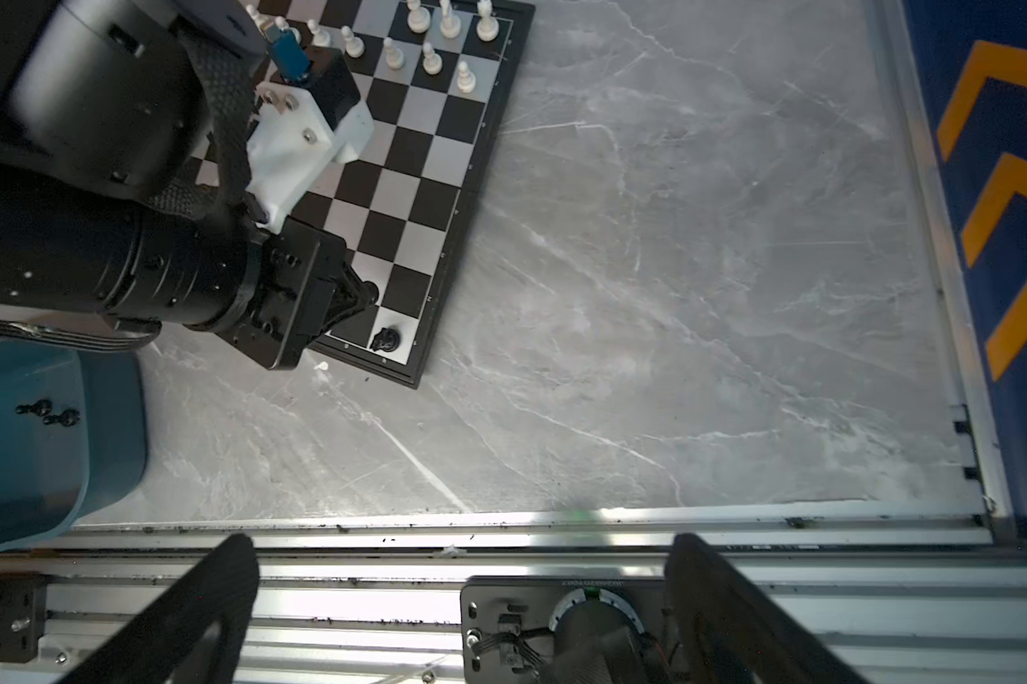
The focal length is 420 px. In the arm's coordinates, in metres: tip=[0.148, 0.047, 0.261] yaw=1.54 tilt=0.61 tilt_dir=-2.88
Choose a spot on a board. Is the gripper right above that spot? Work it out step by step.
Board: at (396, 202)
Spot straight below the gripper: (518, 418)
Gap right in the image ≈ -0.098 m
Gap up in the image ≈ 0.169 m
Image right, in the arm's axes = (cos(yaw), sin(yaw)) = (cos(1.54), sin(1.54)) = (0.031, 1.000)
Image up, in the arm's axes = (-sin(yaw), cos(yaw)) = (-1.000, 0.031)
Move = gap right × image right + gap up × image up = -0.098 × (0.031, 1.000) + 0.169 × (-1.000, 0.031) = (-0.172, -0.093) m
Target = tip + move = (0.148, 0.047) + (-0.172, -0.093) = (-0.024, -0.046) m
Length of the move = √((-0.172)² + (-0.093)²) = 0.196 m
Lined up (within 0.02 m)? 0.196 ≥ 0.02, so no
